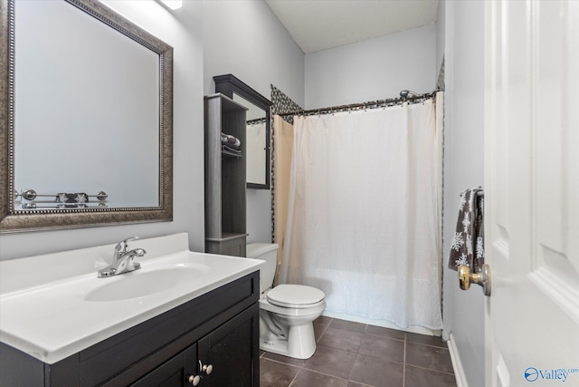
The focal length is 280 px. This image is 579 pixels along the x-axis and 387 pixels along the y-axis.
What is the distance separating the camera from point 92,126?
1115mm

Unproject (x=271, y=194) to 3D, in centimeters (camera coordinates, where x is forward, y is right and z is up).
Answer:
(269, -17, -1)

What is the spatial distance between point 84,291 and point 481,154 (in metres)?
1.61

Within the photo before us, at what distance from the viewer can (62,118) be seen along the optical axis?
3.35 ft

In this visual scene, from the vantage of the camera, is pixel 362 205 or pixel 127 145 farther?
pixel 362 205

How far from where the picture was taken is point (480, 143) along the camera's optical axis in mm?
1228

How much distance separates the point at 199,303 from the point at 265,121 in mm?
1824

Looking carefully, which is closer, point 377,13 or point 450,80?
point 450,80

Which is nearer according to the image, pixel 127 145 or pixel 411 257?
pixel 127 145

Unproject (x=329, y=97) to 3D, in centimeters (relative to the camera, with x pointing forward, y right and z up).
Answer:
(331, 48, 114)

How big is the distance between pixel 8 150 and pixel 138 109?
1.74 feet

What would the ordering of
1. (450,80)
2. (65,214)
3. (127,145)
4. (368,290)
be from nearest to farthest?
(65,214)
(127,145)
(450,80)
(368,290)

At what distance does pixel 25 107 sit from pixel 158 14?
801 mm

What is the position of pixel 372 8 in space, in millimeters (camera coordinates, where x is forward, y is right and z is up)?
(2588, 770, 1716)

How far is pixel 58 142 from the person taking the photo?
1010 millimetres

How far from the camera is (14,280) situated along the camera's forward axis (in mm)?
851

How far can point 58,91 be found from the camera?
101cm

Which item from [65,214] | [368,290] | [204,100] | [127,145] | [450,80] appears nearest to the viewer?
[65,214]

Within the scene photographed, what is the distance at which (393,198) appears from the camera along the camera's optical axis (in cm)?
233

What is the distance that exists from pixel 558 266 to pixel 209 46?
205 cm

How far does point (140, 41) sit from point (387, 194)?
1.98 meters

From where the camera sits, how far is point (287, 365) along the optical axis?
183 centimetres

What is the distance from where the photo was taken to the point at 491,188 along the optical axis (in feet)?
1.97
